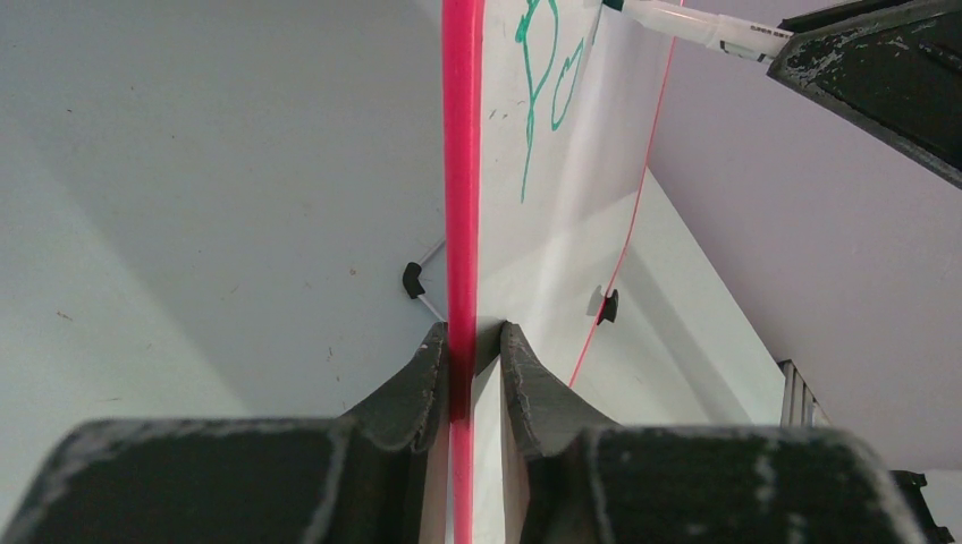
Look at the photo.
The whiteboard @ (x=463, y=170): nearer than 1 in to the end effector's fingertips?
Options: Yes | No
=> No
